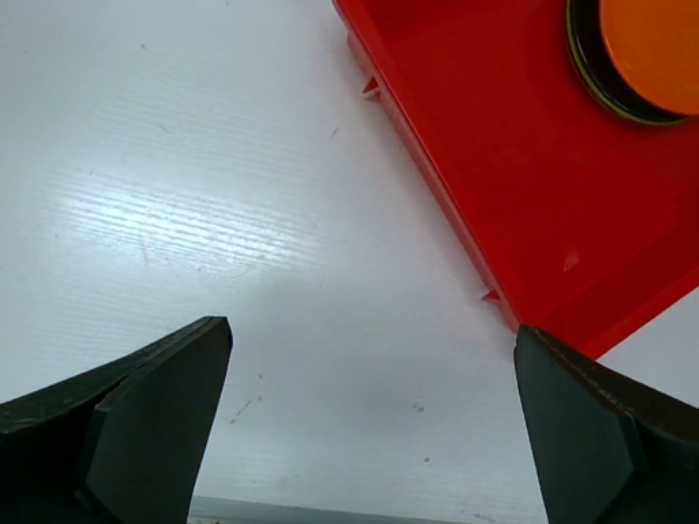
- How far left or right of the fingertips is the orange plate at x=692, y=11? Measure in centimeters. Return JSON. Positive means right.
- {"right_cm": 23.7}
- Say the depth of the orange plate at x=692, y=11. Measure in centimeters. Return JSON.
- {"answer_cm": 40.7}
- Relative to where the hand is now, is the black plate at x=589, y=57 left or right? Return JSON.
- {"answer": "right"}
